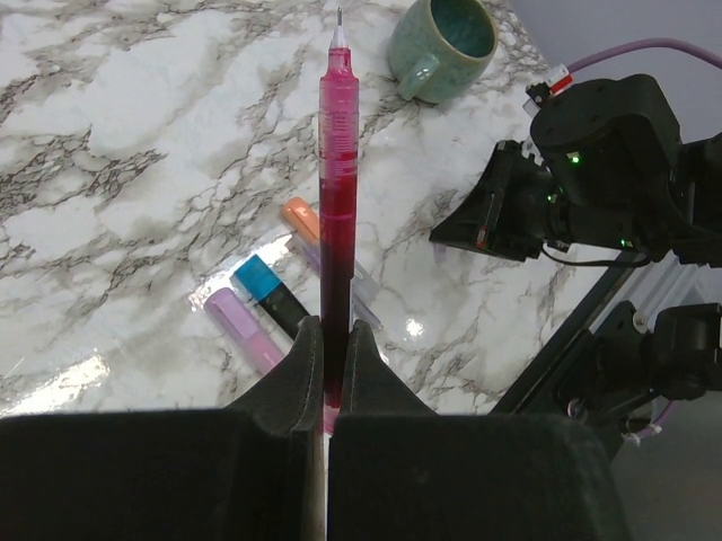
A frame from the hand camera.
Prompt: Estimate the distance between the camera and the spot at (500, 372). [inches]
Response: 18.7

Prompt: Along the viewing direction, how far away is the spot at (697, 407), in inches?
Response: 24.1

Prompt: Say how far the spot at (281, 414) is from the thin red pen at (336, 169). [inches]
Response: 2.4

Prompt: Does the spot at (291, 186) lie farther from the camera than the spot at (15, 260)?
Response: yes

